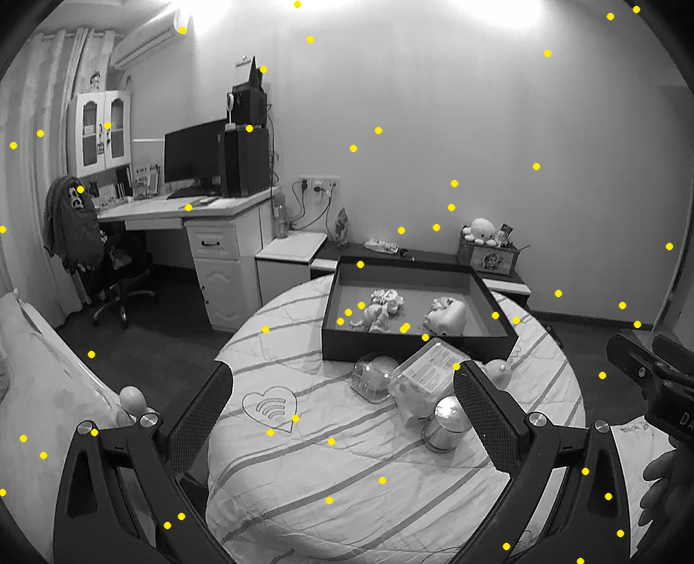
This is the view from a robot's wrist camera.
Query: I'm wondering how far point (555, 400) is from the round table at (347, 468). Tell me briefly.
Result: Looks like 306 mm.
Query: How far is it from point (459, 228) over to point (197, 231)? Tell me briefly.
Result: Close to 1440 mm.
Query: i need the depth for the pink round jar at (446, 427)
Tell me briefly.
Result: Close to 216 mm.
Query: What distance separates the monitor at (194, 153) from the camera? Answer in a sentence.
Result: The depth is 1342 mm.
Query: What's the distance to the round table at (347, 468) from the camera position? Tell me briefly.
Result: About 220 mm.
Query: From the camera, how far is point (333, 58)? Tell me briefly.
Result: Approximately 1102 mm.
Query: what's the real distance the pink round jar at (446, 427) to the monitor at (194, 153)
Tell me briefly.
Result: approx 1797 mm
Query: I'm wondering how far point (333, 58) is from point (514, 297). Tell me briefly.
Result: About 1655 mm.
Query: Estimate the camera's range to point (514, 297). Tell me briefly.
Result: Roughly 1197 mm.
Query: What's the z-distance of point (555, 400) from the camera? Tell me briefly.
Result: Around 263 mm.
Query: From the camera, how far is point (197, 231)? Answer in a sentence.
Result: It's 1152 mm away.
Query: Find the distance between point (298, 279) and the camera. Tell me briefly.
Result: Roughly 1371 mm.
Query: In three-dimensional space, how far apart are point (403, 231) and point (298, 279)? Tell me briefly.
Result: About 677 mm.
